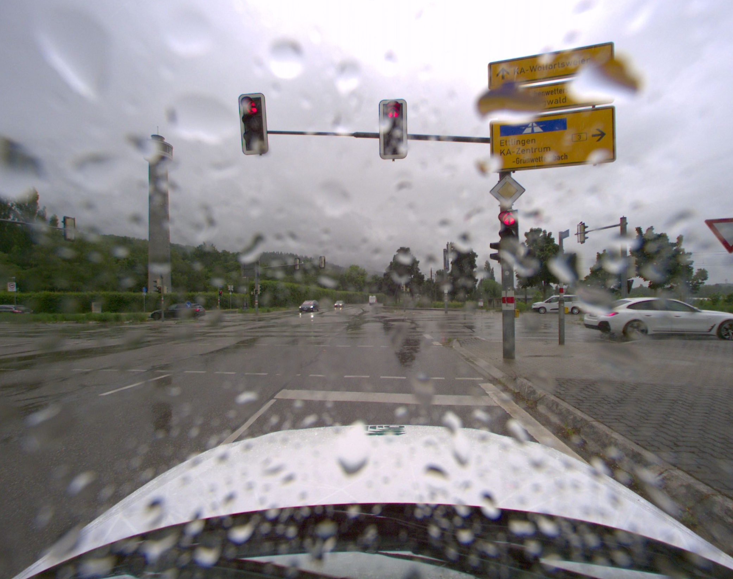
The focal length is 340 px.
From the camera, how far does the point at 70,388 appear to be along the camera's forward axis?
19.7 ft

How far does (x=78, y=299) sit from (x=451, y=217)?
5036 centimetres

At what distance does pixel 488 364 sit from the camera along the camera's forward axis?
7.31 metres

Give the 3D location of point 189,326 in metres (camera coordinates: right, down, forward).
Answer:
(-13.78, 2.88, 26.73)

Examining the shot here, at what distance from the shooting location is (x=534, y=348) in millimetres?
9406

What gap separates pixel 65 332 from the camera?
27.4m

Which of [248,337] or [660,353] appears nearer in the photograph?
[660,353]

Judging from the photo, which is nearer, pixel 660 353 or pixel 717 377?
pixel 717 377

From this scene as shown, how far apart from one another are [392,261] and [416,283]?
13649 mm

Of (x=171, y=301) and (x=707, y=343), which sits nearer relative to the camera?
(x=707, y=343)

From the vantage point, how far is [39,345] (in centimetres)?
1269

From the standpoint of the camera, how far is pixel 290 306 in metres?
54.0

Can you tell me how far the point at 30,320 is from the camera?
91.1ft

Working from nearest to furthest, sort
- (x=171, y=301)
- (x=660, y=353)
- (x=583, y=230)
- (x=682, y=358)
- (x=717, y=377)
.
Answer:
(x=717, y=377) → (x=682, y=358) → (x=660, y=353) → (x=583, y=230) → (x=171, y=301)

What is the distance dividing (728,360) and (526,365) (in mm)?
4624

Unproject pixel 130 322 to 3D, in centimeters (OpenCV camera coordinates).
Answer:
(-1804, 251, 2634)

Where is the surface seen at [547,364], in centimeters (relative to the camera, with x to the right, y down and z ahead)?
(382, 156, 709)

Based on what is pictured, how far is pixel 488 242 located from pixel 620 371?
12.5 ft

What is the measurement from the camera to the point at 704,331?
36.9 feet

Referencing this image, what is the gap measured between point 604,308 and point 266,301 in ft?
145

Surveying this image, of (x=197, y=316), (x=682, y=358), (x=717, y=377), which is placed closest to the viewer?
(x=717, y=377)

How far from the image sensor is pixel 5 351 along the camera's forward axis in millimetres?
11231

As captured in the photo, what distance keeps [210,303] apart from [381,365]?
48978mm
